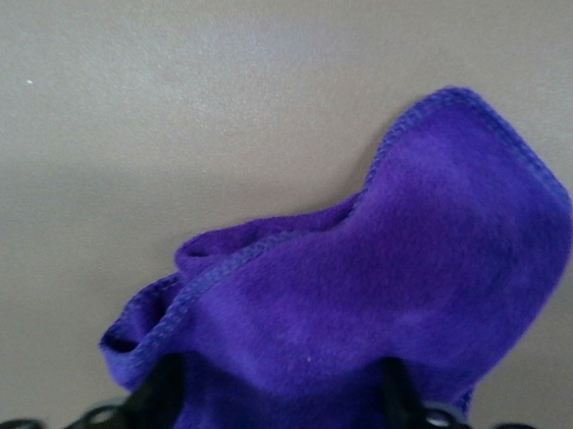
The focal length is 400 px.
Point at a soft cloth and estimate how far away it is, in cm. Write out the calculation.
Pixel: (432, 267)
Endpoints: (181, 413), (557, 182)
Apparent size = sqrt((557 - 181)^2 + (413 - 182)^2) = 441 px
True size ≈ 16.0 cm
Distance from the camera = focal length * true size / apparent size = 400 * 16.0 / 441 = 14.5 cm
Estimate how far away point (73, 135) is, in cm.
15.8
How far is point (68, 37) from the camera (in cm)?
15.1
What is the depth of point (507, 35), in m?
0.142
